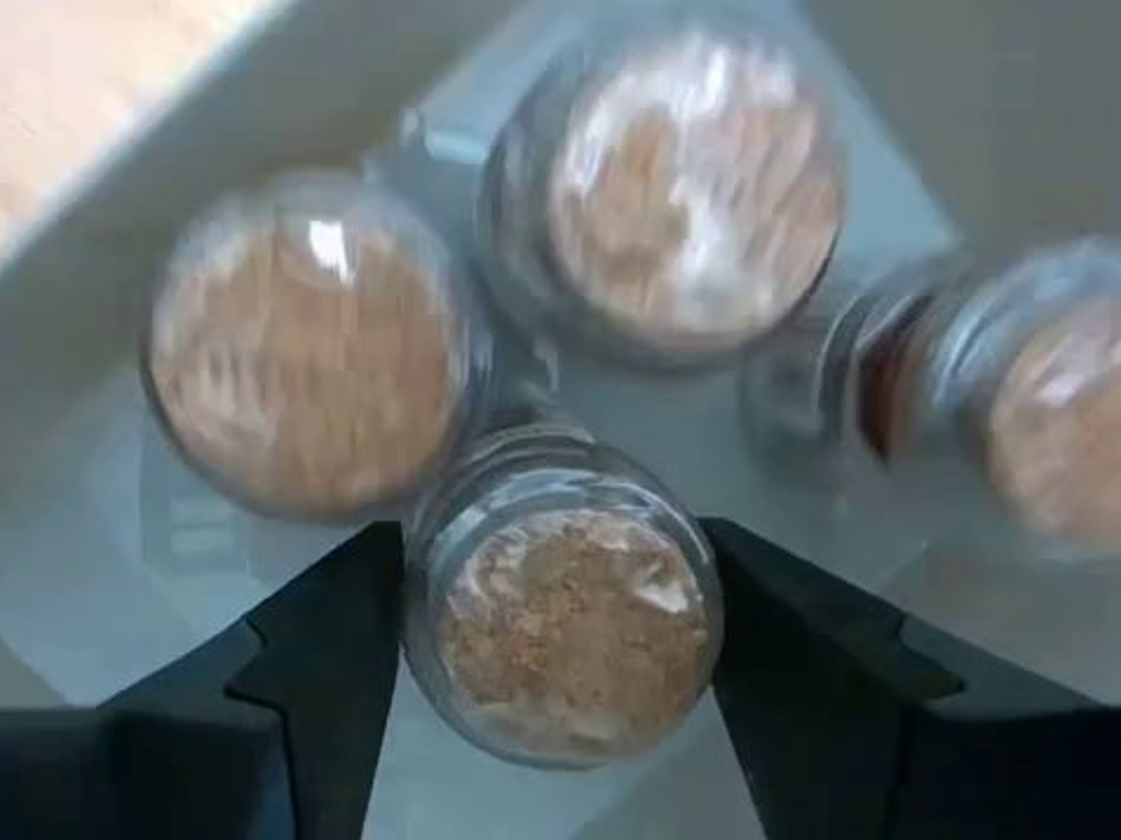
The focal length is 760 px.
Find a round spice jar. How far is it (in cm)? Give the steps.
Location: (667, 202)
Endpoints: (508, 126), (830, 251)
Size in pixels = sqrt((830 - 508)**2 + (251 - 126)**2) = 345 px
Physical size ~ 3.5 cm
Depth = focal length * physical size / size in pixels = 760 * 3.5 / 345 = 7.7 cm
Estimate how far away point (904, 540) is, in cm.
14.7
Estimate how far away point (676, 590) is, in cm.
8.2
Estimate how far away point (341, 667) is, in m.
0.073
